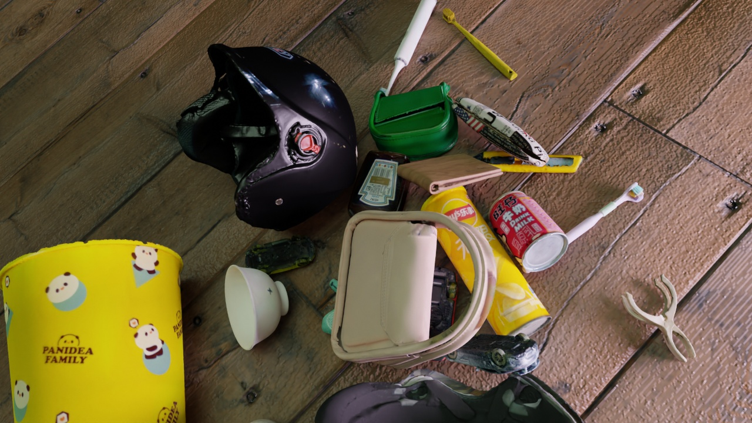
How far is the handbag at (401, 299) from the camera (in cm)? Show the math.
Edge pixels: (336, 289), (495, 289)
Actual span: about 18.7 cm
Span in the image = 495 - 336 = 159 px
Focal length: about 540 px
Distance = focal length * actual span / span in the image = 540 * 18.7 / 159 = 63.5 cm
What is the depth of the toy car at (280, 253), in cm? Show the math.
Edge pixels: (245, 264), (316, 248)
Actual span: about 10.8 cm
Span in the image = sqrt((316 - 245)^2 + (264 - 248)^2) = 73 px
Distance = focal length * actual span / span in the image = 540 * 10.8 / 73 = 79.9 cm
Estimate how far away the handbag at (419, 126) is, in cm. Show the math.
Edge pixels: (368, 122), (458, 122)
Actual span: about 13.8 cm
Span in the image = 458 - 368 = 90 px
Distance = focal length * actual span / span in the image = 540 * 13.8 / 90 = 82.8 cm
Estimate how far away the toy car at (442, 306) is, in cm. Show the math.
Edge pixels: (446, 268), (440, 333)
Actual span: about 8.6 cm
Span in the image = sqrt((446 - 440)^2 + (333 - 268)^2) = 65 px
Distance = focal length * actual span / span in the image = 540 * 8.6 / 65 = 71.4 cm
